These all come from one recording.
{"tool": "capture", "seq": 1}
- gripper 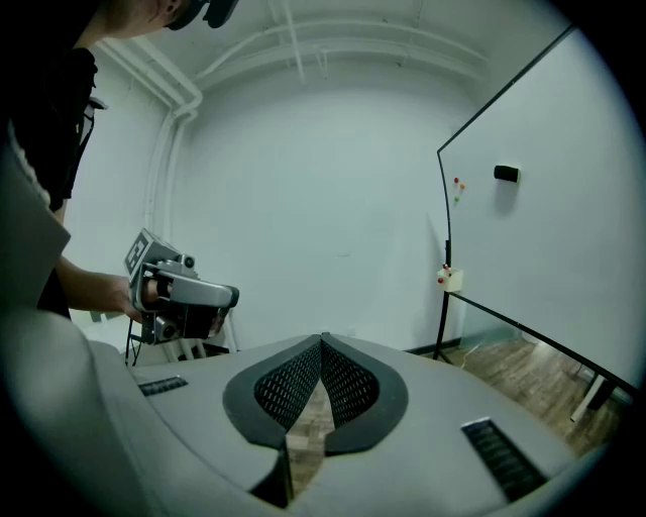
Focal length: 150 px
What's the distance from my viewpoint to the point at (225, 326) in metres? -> 1.32
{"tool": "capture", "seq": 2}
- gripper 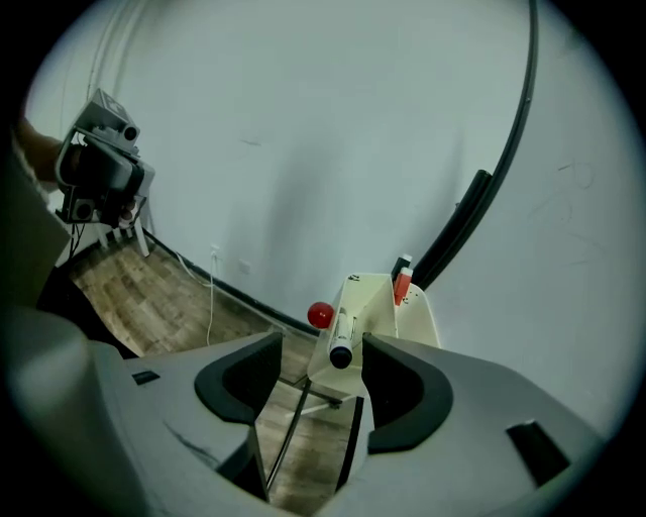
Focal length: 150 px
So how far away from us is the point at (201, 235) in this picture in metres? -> 0.86
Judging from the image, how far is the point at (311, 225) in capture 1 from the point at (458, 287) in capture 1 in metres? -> 1.10
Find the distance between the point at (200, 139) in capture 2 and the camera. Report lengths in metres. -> 0.54
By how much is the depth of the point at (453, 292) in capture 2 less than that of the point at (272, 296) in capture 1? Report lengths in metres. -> 1.18
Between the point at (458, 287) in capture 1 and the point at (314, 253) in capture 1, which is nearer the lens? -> point at (458, 287) in capture 1
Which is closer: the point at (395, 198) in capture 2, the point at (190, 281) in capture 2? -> point at (395, 198) in capture 2
